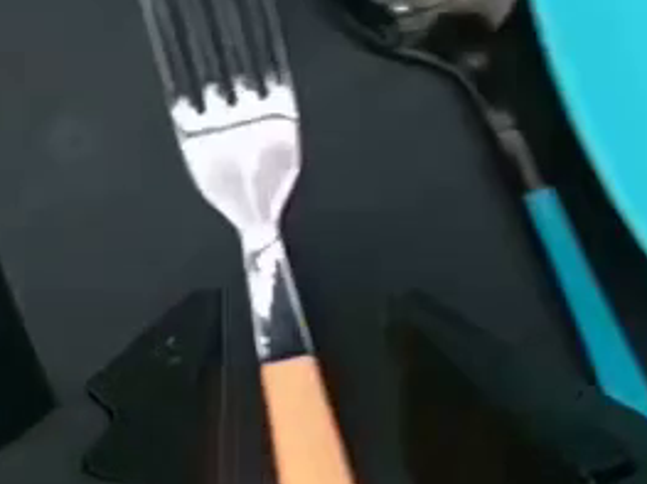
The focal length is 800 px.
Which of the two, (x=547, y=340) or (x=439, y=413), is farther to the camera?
(x=547, y=340)

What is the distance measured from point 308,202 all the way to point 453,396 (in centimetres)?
8.8

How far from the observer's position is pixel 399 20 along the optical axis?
153mm

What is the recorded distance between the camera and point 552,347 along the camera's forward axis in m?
0.17

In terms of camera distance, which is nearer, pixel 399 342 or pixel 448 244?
pixel 399 342

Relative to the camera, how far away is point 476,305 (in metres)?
0.17

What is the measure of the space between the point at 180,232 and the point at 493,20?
0.246 ft

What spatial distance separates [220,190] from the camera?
0.521 feet

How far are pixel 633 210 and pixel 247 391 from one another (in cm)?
8.1

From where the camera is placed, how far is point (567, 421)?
70mm

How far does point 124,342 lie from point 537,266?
8.6 centimetres

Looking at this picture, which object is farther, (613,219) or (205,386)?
(613,219)

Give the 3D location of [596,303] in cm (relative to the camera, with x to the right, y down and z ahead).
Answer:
(5.0, 1.1, 15.7)

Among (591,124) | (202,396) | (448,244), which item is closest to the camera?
(202,396)

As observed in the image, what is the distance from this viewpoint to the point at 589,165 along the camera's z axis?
159 mm

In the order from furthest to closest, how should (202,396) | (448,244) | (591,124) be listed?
(448,244)
(591,124)
(202,396)

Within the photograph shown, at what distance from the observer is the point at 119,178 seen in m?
0.17

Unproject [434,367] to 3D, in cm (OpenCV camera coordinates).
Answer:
(1.1, 1.3, 8.6)

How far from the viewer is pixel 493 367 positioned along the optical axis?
81mm

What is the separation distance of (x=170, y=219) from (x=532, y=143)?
7.4cm

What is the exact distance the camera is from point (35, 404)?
0.16m

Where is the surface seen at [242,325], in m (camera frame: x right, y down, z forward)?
(-0.017, 0.017, 0.165)

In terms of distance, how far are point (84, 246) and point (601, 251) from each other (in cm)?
10.4
